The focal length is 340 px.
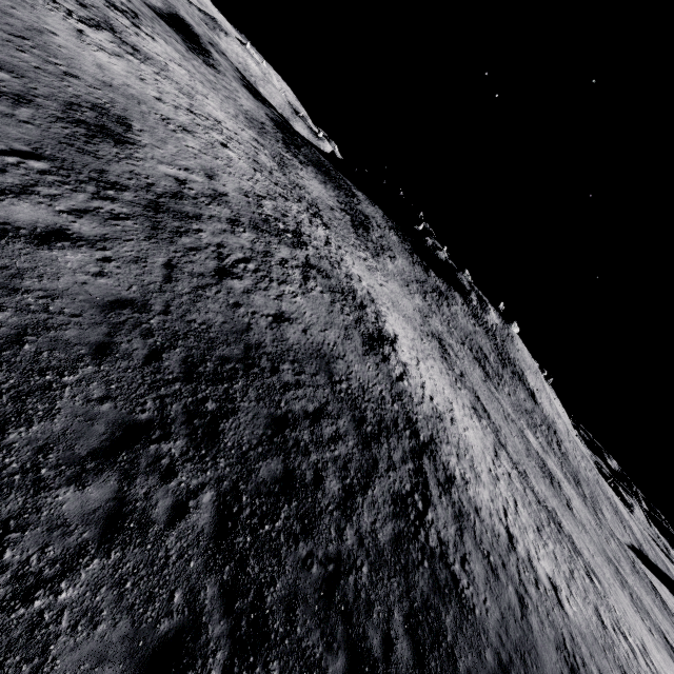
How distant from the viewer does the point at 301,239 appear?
24.7m

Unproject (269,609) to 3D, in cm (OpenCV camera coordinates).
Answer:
(-139, 558, 691)

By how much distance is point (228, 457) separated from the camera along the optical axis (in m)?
8.66

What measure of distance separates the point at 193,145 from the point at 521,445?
43795 mm

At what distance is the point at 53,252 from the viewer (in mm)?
9234

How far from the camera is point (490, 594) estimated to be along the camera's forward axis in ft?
38.7

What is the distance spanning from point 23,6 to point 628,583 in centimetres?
6307

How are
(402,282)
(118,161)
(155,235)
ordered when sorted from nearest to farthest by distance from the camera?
(155,235) → (118,161) → (402,282)

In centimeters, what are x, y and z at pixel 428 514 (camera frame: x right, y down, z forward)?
(339, 661, 1255)

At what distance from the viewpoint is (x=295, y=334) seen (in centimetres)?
1483

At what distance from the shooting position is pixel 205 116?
2702cm

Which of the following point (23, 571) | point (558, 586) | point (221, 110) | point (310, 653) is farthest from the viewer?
point (221, 110)

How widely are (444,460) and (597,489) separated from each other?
64990 millimetres

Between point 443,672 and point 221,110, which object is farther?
point 221,110

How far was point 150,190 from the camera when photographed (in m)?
14.3

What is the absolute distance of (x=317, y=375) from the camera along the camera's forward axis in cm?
1384

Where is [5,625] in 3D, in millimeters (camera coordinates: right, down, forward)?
(-4634, 4030, 4715)

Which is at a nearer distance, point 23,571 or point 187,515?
point 23,571

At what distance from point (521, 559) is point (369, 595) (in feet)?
35.7

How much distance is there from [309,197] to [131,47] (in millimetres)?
21602

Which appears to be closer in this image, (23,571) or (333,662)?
(23,571)

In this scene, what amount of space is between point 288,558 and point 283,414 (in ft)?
13.6

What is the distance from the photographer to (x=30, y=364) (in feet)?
23.2
